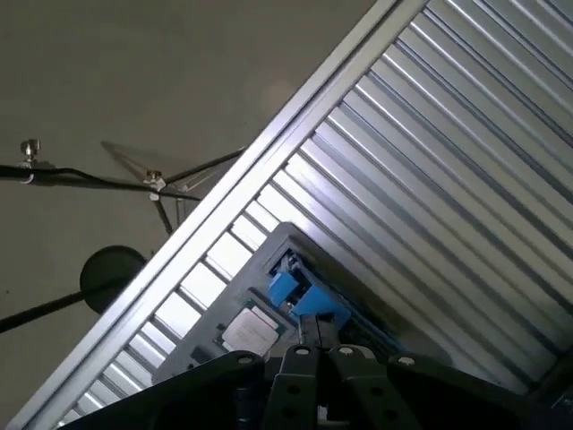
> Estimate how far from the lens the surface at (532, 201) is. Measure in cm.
Around 34.3 cm
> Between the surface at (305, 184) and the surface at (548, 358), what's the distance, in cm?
Around 29.9 cm
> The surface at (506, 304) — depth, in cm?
Around 34.4 cm
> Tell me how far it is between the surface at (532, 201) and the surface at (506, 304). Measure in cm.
Around 10.4 cm
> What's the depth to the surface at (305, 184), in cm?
Around 35.1 cm
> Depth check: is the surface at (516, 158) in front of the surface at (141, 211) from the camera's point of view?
Yes
